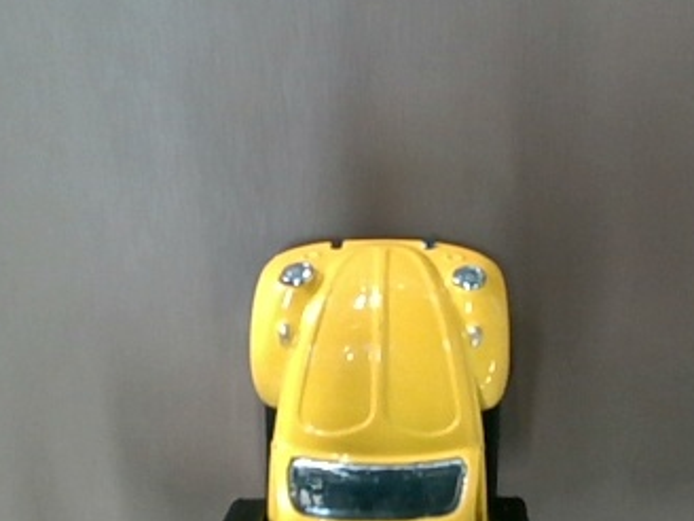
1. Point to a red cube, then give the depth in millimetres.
Not visible.
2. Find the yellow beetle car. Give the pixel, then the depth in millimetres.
[377, 456], 133 millimeters
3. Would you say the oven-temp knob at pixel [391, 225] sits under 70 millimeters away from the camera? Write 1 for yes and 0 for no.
Not in this picture.
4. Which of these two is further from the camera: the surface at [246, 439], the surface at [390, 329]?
The surface at [246, 439].
